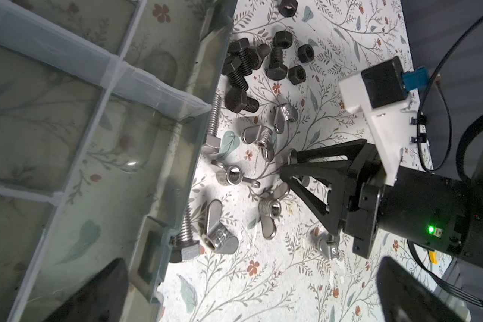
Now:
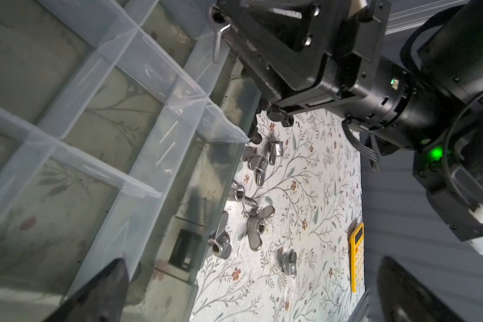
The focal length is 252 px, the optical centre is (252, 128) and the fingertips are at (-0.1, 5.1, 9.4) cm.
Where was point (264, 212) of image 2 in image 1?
[278, 191]
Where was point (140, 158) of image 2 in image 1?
[82, 156]
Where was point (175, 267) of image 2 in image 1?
[141, 278]
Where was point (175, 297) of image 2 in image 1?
[140, 314]
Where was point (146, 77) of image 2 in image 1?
[68, 62]
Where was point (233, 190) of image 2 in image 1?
[222, 173]
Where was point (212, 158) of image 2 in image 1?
[188, 138]
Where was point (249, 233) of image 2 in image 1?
[262, 219]
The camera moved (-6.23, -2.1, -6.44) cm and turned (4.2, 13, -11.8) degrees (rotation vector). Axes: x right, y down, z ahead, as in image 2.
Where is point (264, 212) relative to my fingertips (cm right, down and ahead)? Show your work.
In image 1: (278, 191)
Lens distortion: small
Without the rotation = (278, 191) rotated by (-4.2, -13, 11.8) degrees = (205, 210)
Disparity in x = 205 - 264 = -59 px
Pixels from centre = 205 - 252 = -47 px
Depth = (focal length * move right - pixels from centre * move ahead) / disparity = (252 * (-6.23) - (-47) * (-6.44)) / (-59) = (-1569.96 - 302.68) / (-59) = -1872.64 / (-59) = 31.7 cm
Right of the camera ≈ 1.6 cm
Down from the camera ≈ 9.9 cm
Offset = (right, down, depth) - fingertips = (1.6, 9.9, 31.7) - (-0.1, 5.1, 9.4) = (1.7, 4.8, 22.3) cm
Between the fingers? no
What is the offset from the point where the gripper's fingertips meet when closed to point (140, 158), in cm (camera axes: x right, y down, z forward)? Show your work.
In image 1: (82, 156)
Lens distortion: small
Without the rotation = (82, 156) rotated by (-4.2, -13, 11.8) degrees = (-25, 133)
Disparity in x = -25 - 140 = -165 px
Pixels from centre = -25 - 252 = -277 px
Depth = (focal length * move right - pixels from centre * move ahead) / disparity = (252 * (-6.23) - (-277) * (-6.44)) / (-165) = (-1569.96 - 1783.88) / (-165) = -3353.84 / (-165) = 20.3 cm
Right of the camera ≈ -9.0 cm
Down from the camera ≈ 2.2 cm
Offset = (right, down, depth) - fingertips = (-9.0, 2.2, 20.3) - (-0.1, 5.1, 9.4) = (-8.9, -2.9, 10.9) cm
Between the fingers? no
